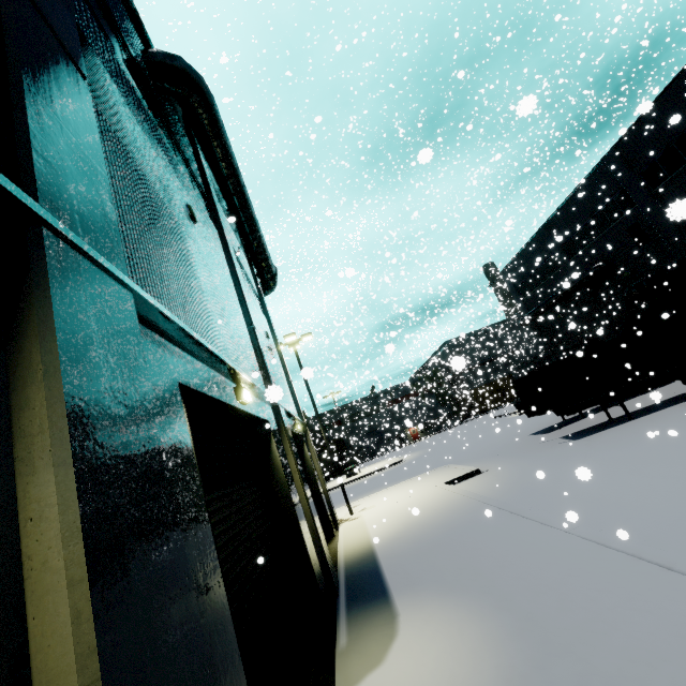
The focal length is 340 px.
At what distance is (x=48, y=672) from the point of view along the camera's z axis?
1.31m

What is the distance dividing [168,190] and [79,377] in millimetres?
5800

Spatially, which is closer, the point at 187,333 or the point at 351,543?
the point at 187,333

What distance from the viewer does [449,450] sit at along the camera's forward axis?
30.7 metres

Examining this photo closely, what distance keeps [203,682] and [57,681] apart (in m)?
0.98

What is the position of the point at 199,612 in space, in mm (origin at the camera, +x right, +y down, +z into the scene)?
(-1076, 2026, 2578)

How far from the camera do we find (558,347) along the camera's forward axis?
34344mm

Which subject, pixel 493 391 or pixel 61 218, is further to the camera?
pixel 493 391

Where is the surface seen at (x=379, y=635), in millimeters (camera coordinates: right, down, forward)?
(641, 5059, 5941)

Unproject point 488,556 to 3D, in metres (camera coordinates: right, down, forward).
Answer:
(3.08, 4.54, 7.28)

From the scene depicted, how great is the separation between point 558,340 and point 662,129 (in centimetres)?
1872

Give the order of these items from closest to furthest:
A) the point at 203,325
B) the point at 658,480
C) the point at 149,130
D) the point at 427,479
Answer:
the point at 203,325 → the point at 149,130 → the point at 658,480 → the point at 427,479

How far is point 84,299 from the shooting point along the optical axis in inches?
83.7

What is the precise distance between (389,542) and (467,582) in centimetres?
459

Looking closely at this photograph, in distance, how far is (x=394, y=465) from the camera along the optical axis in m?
35.9

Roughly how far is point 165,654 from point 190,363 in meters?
3.02

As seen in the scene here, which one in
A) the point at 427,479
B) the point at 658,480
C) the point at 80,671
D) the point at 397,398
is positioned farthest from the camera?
the point at 397,398

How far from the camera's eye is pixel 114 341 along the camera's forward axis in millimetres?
2299

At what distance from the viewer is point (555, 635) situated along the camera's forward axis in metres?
4.42

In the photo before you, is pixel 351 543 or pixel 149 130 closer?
pixel 149 130

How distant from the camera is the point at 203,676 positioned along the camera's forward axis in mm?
1988

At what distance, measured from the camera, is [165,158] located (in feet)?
23.4

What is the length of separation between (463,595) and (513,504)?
17.2 ft
